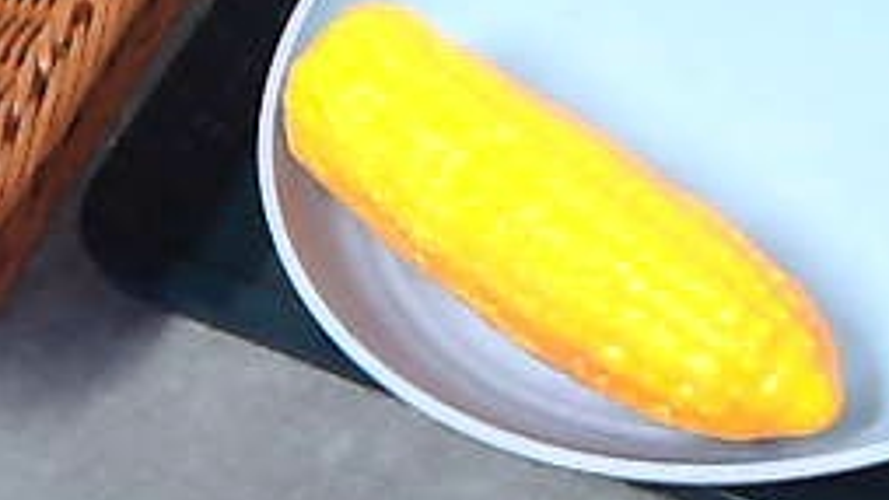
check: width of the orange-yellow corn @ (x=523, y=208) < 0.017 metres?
no
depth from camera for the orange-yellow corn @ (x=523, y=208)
about 30.5 centimetres
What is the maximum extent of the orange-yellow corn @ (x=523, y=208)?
about 13.1 centimetres
